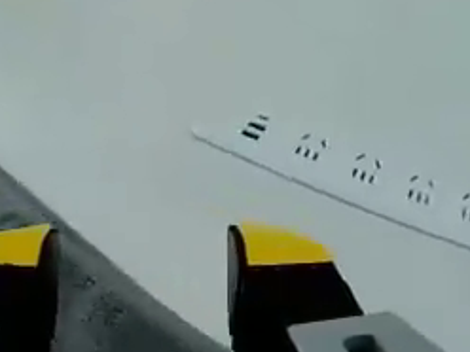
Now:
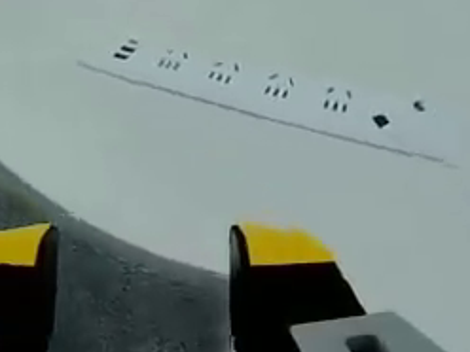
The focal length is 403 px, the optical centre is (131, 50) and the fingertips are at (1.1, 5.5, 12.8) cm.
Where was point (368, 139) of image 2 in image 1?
[469, 242]
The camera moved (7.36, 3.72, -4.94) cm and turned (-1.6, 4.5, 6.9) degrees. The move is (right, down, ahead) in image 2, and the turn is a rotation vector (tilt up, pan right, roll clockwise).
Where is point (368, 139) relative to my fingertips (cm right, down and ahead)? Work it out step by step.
Same point in image 1: (469, 242)
Lens distortion: too large to triangulate
Estimated depth: about 20.6 cm
Right of the camera: about 14.2 cm
Down from the camera: about 5.3 cm
From the fingertips = (right, down, depth) - fingertips = (14.2, 5.3, 20.6) - (1.1, 5.5, 12.8) = (13.1, -0.2, 7.8) cm
If I closed now, would that point be between the fingertips? no
